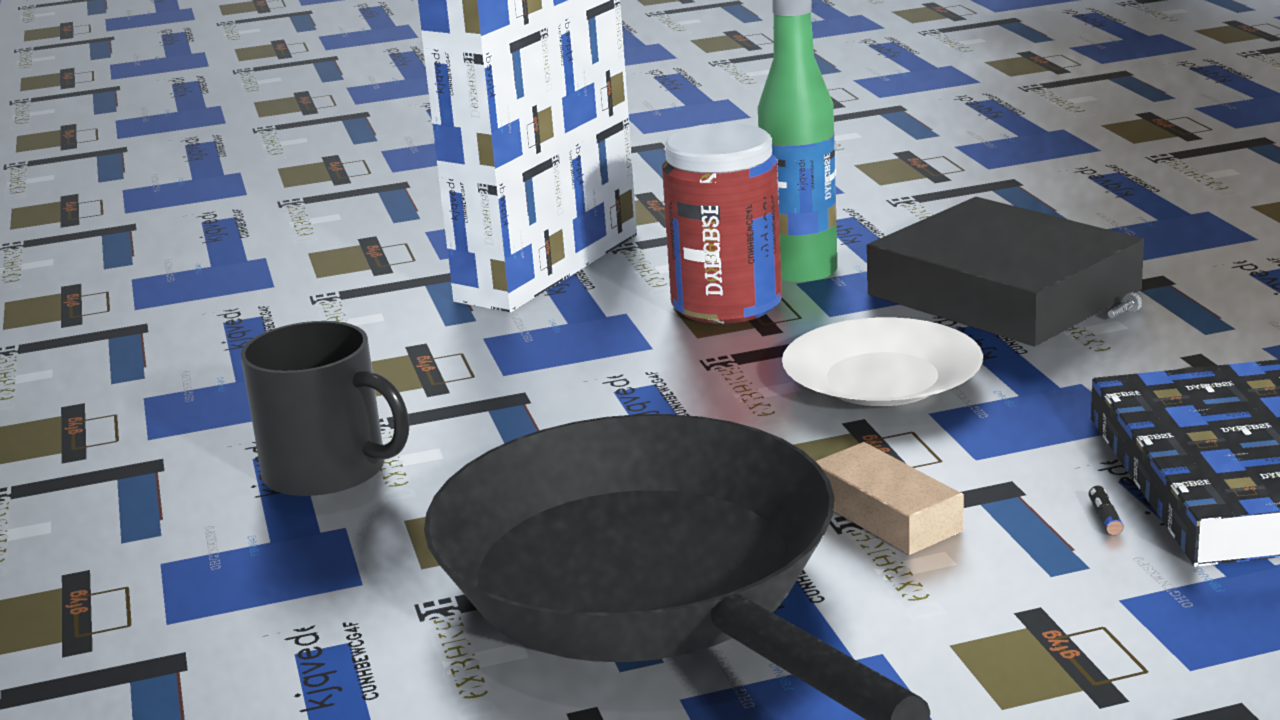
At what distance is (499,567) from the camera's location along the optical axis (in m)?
1.11

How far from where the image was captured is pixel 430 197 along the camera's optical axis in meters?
1.75

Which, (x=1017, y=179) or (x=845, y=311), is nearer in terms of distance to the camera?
(x=845, y=311)

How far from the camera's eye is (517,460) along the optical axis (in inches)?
46.04

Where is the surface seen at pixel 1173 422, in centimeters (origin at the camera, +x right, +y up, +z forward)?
(33.5, -3.9, 116.5)

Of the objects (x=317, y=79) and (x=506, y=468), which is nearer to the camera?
(x=506, y=468)

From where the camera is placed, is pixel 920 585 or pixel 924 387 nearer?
pixel 920 585

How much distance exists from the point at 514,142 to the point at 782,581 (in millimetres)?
545

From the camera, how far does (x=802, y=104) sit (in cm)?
144.1

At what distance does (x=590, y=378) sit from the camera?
4.452 feet

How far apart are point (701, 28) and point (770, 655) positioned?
1428 millimetres

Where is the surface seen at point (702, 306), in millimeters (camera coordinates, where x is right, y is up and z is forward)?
(48, 41, 1424)

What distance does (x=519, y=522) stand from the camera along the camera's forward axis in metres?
1.16

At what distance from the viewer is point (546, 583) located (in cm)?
109.1

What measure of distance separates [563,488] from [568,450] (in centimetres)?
2.5

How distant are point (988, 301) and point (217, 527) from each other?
22.81 inches

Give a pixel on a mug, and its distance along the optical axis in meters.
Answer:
(318, 408), 1.196 meters

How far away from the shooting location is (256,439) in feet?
4.03
